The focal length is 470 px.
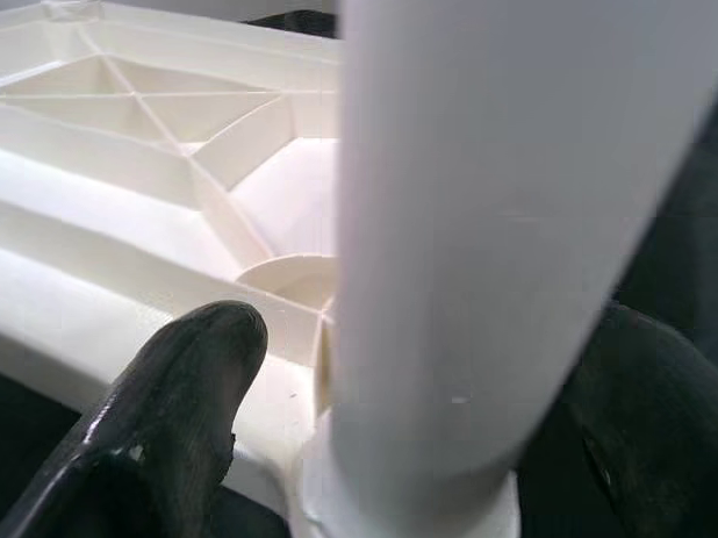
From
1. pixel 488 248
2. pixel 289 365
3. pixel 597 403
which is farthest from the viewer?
pixel 289 365

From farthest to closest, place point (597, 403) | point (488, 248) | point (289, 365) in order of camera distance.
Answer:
point (289, 365) → point (597, 403) → point (488, 248)

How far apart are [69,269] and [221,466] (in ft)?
0.378

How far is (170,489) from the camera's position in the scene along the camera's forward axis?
61 millimetres

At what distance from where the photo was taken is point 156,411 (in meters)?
0.061

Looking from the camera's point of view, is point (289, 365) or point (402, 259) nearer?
point (402, 259)

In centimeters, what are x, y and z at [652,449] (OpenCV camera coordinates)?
(4.1, 2.5, 6.5)

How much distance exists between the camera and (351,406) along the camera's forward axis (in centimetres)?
7.4

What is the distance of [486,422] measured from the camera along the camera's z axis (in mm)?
68

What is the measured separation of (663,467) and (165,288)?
0.432 feet

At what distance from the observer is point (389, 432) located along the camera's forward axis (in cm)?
6.9

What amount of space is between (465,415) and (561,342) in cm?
1.7

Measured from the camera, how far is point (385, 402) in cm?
6.6

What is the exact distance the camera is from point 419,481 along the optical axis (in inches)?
2.89

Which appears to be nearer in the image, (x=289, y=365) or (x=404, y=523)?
(x=404, y=523)

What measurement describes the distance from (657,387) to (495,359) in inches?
1.02

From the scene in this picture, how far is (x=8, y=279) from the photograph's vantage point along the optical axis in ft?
0.496

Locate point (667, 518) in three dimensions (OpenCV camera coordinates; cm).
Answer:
(4.1, 3.3, 6.2)

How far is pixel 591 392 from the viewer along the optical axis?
7.4cm

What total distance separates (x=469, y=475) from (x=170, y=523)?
4.4cm

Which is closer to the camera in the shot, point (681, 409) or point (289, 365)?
point (681, 409)

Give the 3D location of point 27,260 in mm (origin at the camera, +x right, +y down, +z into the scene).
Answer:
(-113, -3, 159)

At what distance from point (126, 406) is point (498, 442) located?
0.176 ft
